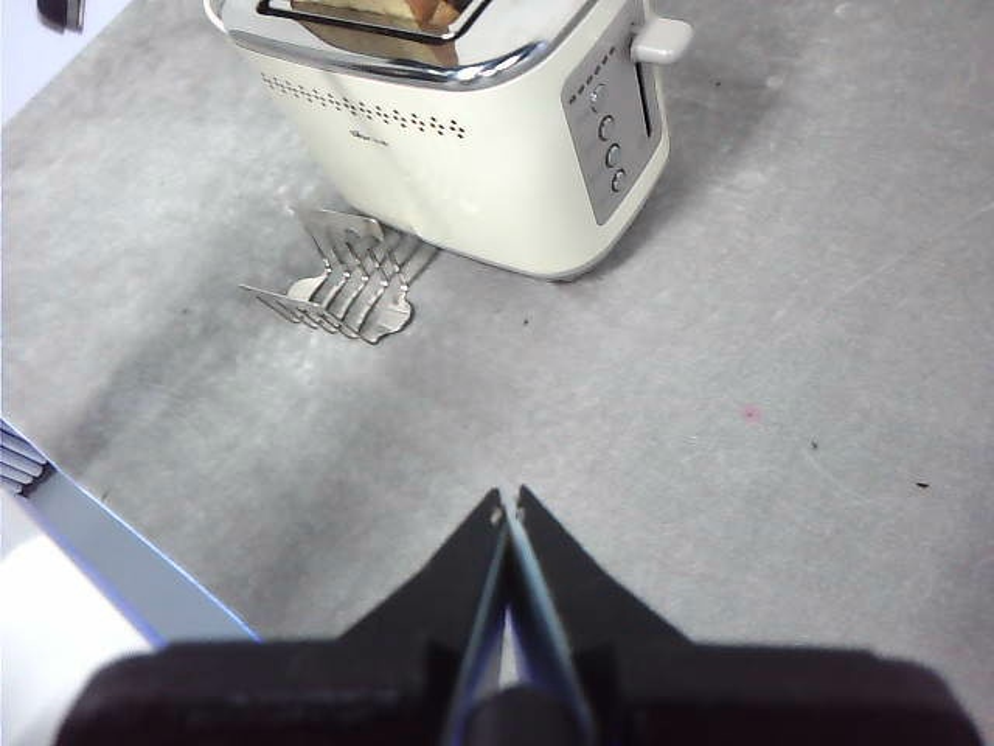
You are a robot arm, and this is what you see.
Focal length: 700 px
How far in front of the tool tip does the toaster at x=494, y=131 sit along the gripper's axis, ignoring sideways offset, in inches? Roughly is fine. 11 inches
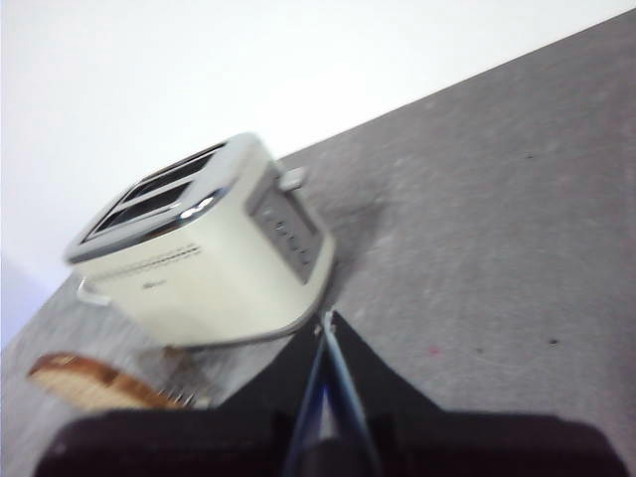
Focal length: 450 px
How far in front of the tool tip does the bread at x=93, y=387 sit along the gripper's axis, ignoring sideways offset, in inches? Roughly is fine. 8 inches
